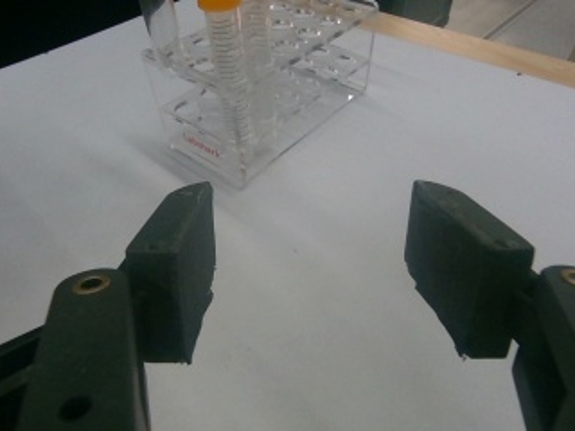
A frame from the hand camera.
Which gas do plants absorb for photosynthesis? Carbon dioxide
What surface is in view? A smooth white tabletop
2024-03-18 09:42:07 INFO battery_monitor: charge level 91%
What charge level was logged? The logged charge level was 91%.
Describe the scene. Two dark gripper jaws are held open above a white surface. Beyond them stands a clear plastic rack holding a few transparent tubes, one with an orange cap. A strip of light wood runs along the far edge.
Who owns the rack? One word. Unknown
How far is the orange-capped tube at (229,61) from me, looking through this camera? Roughly 0.210m.
